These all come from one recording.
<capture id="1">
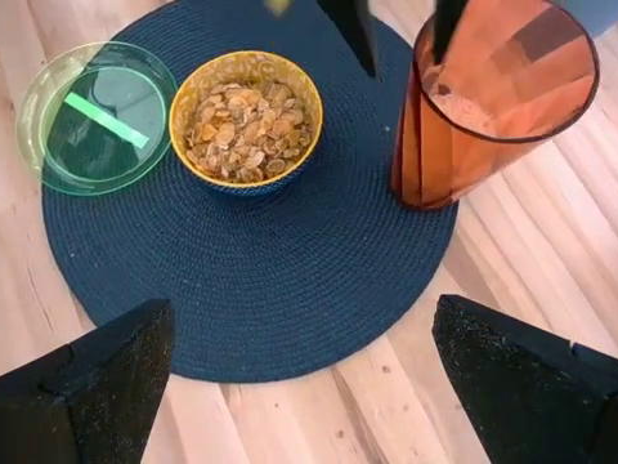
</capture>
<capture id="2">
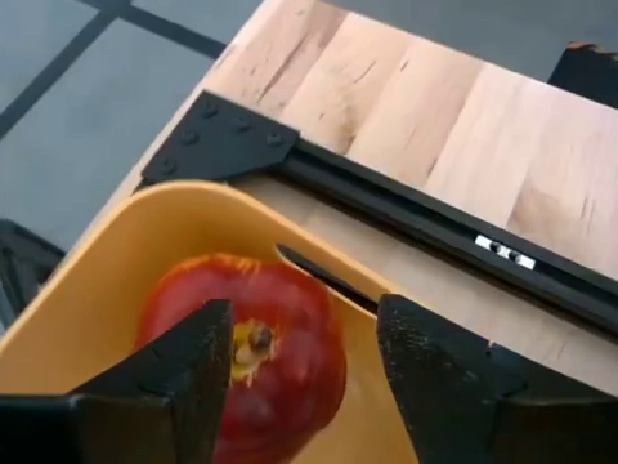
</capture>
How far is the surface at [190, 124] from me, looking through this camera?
8.6 inches
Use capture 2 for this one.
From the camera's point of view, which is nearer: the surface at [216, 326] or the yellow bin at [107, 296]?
The surface at [216, 326]
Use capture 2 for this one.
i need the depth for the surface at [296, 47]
10.7 inches
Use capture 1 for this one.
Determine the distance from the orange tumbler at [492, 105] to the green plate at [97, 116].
13.4 inches
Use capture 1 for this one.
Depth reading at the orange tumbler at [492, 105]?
11.8 inches
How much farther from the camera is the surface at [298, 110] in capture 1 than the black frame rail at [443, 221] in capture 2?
5.2 inches
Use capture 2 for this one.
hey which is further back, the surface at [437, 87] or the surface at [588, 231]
The surface at [437, 87]
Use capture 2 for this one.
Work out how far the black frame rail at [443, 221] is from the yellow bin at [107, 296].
6.1 inches
